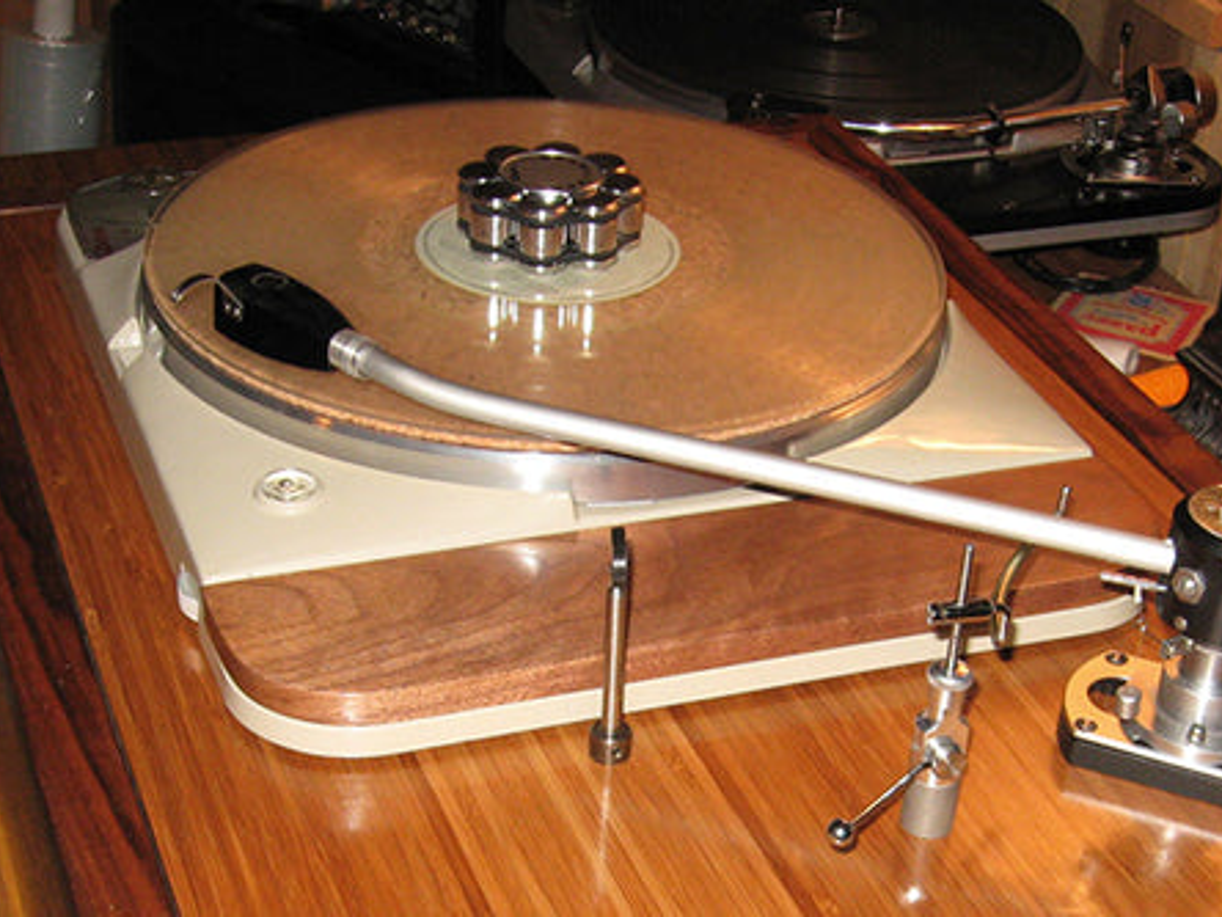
1. how far away is the turntable platter located at (653, 353) from the camera in this shot
(in m)
approx. 1.066 meters
2. At what distance from the camera does the white turntable chassis appear (m)?
approx. 1.009 meters
3. From the camera's point of view, is the spot at pixel (276, 194) or the aluminum tonearm tube farther away?
the spot at pixel (276, 194)
